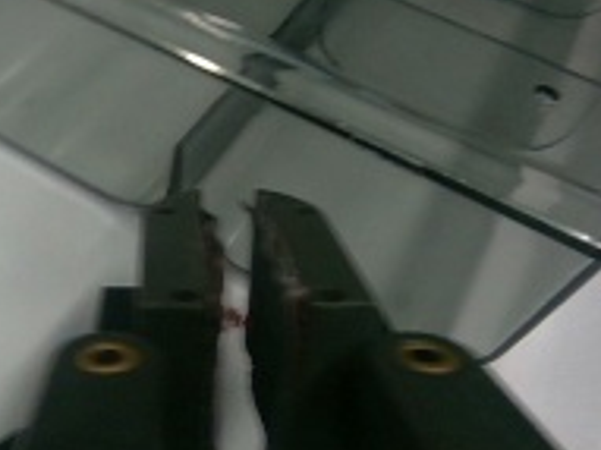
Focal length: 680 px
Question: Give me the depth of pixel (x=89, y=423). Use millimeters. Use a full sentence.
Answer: Pixel (x=89, y=423) appears at a camera distance of 58 millimeters.

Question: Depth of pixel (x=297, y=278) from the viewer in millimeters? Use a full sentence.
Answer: Along the camera's viewing axis, pixel (x=297, y=278) is 82 millimeters out.

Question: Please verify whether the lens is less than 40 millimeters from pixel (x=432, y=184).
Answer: nope

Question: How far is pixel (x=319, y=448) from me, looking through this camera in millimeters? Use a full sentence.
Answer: The estimated depth of pixel (x=319, y=448) from the camera is 79 millimeters.

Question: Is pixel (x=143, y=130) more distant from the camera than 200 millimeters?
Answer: nope

